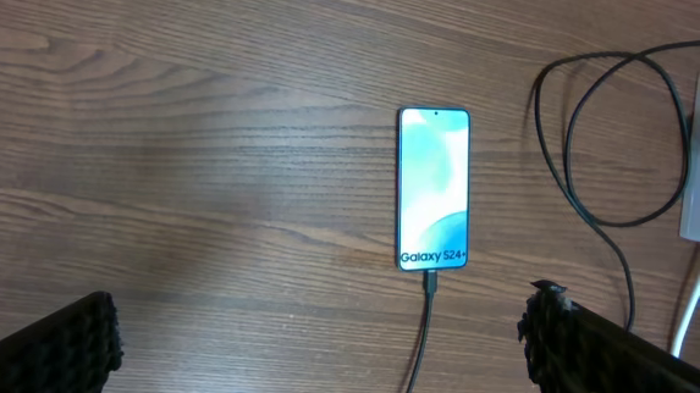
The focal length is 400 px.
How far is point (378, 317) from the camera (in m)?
0.386
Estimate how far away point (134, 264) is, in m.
0.333
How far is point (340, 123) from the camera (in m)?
0.371
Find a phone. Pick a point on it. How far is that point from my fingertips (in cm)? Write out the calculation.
Where the fingertips would meet: at (305, 314), depth ≈ 9.5 cm
Phone: at (433, 188), depth ≈ 38.6 cm
Forward = object depth − fingertip depth = 38.6 − 9.5 = 29.1 cm
Right of the fingertips ≈ 12.1 cm
Down from the fingertips ≈ -2.0 cm
Straight-line distance = √(forward² + right² + down²) = √(29.1² + 12.1² + (-2.0)²) = 31.6 cm
